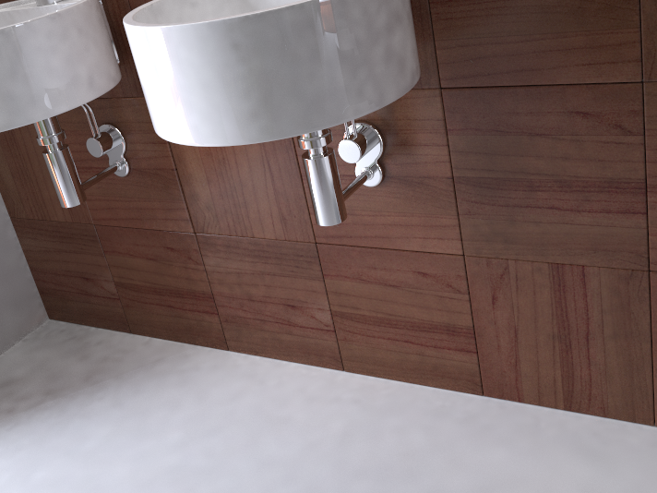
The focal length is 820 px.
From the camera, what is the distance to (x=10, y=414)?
6.21 ft

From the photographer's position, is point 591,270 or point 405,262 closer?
point 591,270

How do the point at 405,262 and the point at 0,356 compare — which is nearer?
the point at 405,262

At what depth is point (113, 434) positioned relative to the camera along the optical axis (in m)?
1.75

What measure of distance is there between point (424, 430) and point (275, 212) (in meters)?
0.52

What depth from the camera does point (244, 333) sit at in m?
1.89

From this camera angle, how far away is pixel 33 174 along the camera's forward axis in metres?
1.99

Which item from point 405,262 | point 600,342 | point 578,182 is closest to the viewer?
point 578,182

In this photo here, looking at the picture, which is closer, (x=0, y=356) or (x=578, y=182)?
(x=578, y=182)

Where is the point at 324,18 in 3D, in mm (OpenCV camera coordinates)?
(-5, -285, 1014)

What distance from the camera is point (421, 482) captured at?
1458 millimetres

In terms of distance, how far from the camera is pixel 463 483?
1.44 m

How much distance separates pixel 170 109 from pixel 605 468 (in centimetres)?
93

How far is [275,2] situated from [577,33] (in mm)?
479

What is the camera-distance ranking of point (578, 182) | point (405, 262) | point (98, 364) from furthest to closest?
point (98, 364)
point (405, 262)
point (578, 182)

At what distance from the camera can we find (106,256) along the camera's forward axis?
201cm

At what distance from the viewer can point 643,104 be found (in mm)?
1209

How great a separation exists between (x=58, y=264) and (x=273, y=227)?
739 millimetres

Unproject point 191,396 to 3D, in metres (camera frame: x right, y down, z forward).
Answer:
(-0.30, 0.33, 1.82)

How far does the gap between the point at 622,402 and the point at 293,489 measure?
608 mm

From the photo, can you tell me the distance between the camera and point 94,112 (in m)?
1.78

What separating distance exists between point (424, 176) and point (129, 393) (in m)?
0.88

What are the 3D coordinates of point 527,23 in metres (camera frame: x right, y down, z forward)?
(0.30, -0.34, 1.23)
